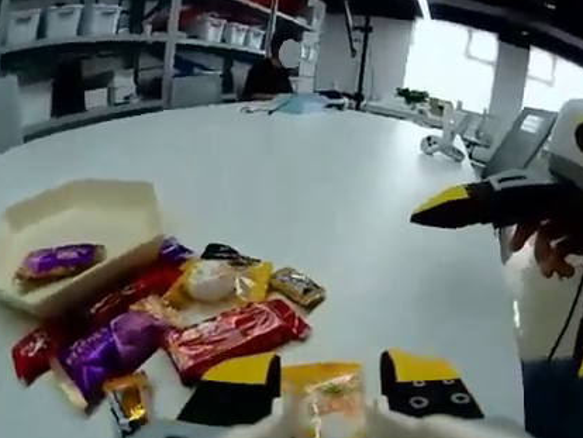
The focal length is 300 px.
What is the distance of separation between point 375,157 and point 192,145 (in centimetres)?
39.1

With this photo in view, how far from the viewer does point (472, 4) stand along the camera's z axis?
10.025ft

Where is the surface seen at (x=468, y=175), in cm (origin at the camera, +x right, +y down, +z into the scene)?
(40.2, -10.3, 59.0)

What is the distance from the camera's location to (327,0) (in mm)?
4295

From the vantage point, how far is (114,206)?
0.932 ft

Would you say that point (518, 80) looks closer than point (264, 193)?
No

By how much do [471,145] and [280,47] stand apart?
3215 millimetres

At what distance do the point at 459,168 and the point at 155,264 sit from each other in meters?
0.697

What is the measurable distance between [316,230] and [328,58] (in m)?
5.494

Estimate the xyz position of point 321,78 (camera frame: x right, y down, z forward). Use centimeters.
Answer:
(50.6, -261.0, 505.0)

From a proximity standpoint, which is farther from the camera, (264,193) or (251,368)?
(264,193)

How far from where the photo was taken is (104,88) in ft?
6.202

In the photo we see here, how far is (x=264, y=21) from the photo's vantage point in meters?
3.276

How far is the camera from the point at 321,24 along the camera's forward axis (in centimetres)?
416.6

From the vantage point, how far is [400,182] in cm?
47.3

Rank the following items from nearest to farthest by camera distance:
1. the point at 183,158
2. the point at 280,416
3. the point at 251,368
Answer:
1. the point at 280,416
2. the point at 251,368
3. the point at 183,158

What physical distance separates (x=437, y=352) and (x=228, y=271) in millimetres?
147

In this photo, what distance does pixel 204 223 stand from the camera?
0.293m

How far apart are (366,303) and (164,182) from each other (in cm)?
31.8

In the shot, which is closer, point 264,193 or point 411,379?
point 411,379

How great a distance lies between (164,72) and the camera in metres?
2.058

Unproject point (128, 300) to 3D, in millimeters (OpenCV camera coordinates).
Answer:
(-104, 50, 163)

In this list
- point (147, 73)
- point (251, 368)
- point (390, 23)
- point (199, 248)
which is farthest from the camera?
point (390, 23)
